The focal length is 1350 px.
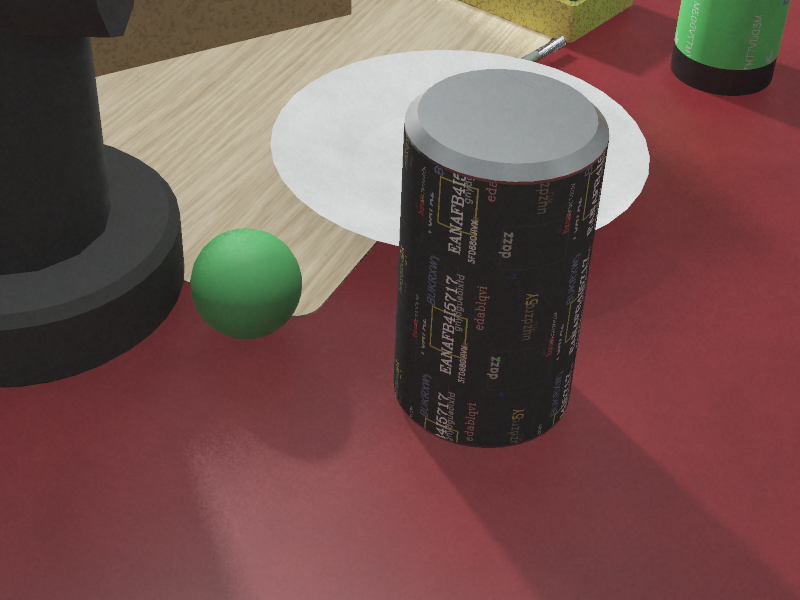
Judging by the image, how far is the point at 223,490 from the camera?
466mm

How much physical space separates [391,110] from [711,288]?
183mm

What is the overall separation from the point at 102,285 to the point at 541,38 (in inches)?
12.89

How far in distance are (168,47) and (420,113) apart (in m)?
0.299

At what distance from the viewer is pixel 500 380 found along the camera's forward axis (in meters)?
0.461

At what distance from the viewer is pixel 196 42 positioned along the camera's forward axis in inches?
27.55

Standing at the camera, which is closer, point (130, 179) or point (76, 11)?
point (76, 11)

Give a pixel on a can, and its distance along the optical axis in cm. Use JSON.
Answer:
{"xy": [494, 253], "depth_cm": 42.7}

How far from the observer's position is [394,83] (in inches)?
26.04

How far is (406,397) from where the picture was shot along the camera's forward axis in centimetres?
48.8

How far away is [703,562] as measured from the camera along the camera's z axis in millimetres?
448

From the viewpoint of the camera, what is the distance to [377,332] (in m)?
0.535

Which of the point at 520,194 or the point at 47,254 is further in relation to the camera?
the point at 47,254

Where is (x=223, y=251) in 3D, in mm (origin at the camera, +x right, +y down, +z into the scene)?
(-66, -18, 503)

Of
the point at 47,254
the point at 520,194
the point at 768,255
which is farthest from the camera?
the point at 768,255

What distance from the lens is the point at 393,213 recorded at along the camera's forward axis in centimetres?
58.7

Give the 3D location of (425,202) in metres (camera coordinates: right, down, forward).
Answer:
(0.008, -0.031, 0.429)

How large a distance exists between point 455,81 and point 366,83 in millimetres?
216
